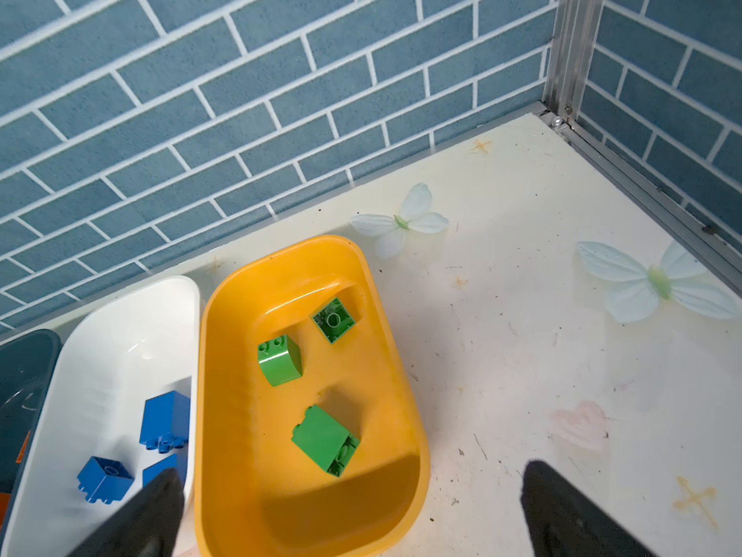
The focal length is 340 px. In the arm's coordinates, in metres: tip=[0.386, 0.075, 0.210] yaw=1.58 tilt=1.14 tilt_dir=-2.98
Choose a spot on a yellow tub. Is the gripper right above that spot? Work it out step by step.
Yellow tub: pixel (301, 504)
Where the gripper would land: (433, 531)
Offset right in the picture ≈ -0.101 m
Offset up in the picture ≈ 0.019 m
Picture right, in the arm's axes = (cos(yaw), sin(yaw)) = (cos(1.58), sin(1.58)) = (-0.009, 1.000)
Picture up, in the arm's axes = (-sin(yaw), cos(yaw)) = (-1.000, -0.009)
Move = offset right × picture right + offset up × picture up = -0.101 × (-0.009, 1.000) + 0.019 × (-1.000, -0.009) = (-0.018, -0.101) m
Goal = tip + move = (0.386, 0.075) + (-0.018, -0.101) = (0.368, -0.026) m
Length of the move = √((-0.018)² + (-0.101)²) = 0.103 m
Lined up (within 0.02 m)? 0.103 ≥ 0.02, so no
